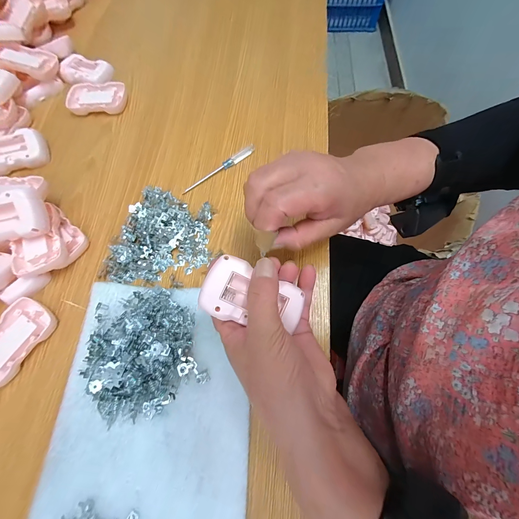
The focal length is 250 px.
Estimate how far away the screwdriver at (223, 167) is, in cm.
35.1
